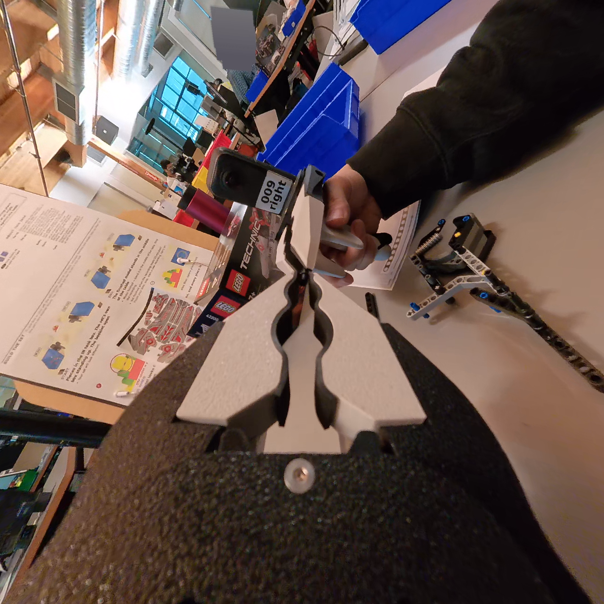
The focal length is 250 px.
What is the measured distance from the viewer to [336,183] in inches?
8.93

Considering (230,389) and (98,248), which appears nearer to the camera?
(230,389)

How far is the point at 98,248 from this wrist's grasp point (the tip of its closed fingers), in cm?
45.2

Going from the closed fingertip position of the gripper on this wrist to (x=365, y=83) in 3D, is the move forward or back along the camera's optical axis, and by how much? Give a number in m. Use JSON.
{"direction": "forward", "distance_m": 0.470}

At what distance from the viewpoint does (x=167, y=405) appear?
67mm

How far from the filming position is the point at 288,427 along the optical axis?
0.329 m

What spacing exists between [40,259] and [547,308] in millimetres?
648

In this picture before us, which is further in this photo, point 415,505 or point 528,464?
point 528,464

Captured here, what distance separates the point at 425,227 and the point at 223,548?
32.8 centimetres

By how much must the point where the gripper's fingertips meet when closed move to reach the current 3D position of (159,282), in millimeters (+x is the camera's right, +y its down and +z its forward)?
(-246, -18, 284)

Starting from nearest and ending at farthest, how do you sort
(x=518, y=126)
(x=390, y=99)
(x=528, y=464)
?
1. (x=528, y=464)
2. (x=518, y=126)
3. (x=390, y=99)

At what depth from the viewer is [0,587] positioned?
1199 millimetres

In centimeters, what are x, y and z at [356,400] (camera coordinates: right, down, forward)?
(1.5, 2.6, 6.8)

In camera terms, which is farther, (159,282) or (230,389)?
(159,282)

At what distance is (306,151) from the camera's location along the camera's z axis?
490 mm

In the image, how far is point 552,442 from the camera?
156mm

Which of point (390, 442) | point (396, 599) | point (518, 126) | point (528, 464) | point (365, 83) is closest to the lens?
point (396, 599)

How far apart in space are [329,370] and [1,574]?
239.5 cm

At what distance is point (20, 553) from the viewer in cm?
116.3

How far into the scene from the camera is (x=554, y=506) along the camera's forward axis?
0.145m

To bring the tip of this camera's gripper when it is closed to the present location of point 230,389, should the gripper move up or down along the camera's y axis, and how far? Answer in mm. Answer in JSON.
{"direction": "down", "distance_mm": 39}

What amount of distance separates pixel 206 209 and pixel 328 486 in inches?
23.20

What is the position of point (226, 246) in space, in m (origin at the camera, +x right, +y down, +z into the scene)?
(-0.116, -0.085, 0.388)

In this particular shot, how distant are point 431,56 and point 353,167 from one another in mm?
384

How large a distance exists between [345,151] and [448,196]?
0.271 meters

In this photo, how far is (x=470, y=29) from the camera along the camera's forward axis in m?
0.394

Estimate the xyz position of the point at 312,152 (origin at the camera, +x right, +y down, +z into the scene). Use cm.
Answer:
(2.1, -29.0, 49.2)
